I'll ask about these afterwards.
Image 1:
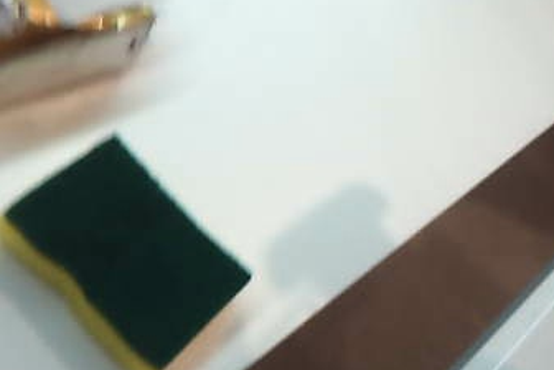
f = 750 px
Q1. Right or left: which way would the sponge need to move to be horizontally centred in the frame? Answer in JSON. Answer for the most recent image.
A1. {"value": "right"}

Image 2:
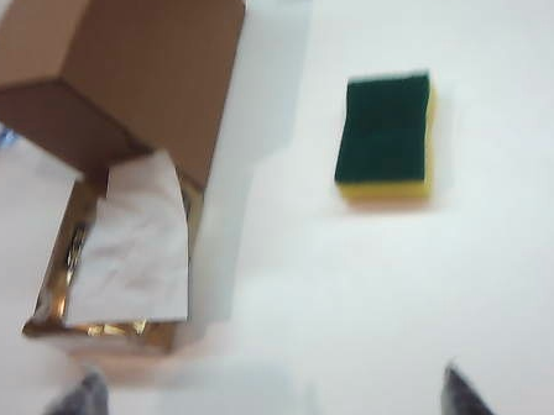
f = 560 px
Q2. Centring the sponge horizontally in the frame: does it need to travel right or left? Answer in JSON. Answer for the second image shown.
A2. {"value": "left"}

